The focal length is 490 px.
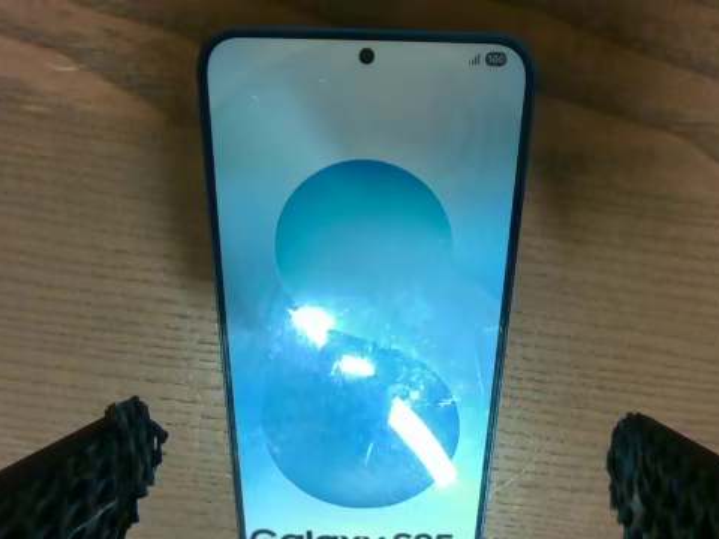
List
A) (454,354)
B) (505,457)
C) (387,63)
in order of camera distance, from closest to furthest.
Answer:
(387,63) < (454,354) < (505,457)

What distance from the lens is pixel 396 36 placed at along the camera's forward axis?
0.346ft

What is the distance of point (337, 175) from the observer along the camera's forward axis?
0.377ft

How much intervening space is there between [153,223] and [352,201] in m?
0.054

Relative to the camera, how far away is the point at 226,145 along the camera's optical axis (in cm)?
11.4

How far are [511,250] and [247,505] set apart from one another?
108 mm

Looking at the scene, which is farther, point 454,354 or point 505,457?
point 505,457

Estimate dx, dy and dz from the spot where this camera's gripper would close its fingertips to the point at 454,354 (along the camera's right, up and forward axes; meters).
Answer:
(0.022, 0.011, 0.034)

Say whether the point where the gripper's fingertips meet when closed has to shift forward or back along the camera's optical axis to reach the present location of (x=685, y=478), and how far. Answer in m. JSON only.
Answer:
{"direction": "back", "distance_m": 0.022}

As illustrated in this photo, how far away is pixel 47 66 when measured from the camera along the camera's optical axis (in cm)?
11.8

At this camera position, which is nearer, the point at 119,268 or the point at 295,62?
the point at 295,62

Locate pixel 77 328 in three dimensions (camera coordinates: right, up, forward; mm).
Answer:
(-79, -17, 139)

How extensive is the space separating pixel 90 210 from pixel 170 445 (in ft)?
0.242

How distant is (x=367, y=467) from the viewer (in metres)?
0.142

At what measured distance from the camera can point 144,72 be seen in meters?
0.118

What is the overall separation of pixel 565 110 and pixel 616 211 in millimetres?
30

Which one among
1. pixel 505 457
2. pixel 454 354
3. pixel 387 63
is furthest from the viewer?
pixel 505 457

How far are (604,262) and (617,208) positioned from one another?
1.5cm

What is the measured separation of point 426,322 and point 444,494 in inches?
2.24

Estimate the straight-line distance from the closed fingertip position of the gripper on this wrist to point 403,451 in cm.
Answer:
4.9

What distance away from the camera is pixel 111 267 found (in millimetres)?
133

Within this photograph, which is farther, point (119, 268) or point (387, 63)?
point (119, 268)

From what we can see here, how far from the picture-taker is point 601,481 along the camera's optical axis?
0.497 feet

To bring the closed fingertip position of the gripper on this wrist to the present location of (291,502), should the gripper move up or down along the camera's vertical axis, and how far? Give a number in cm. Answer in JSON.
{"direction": "down", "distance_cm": 3.6}

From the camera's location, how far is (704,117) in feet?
0.381

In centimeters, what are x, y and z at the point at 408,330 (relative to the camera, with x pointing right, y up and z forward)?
(1.3, -1.6, 12.7)

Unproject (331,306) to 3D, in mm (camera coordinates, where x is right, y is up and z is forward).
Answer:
(-7, -9, 126)
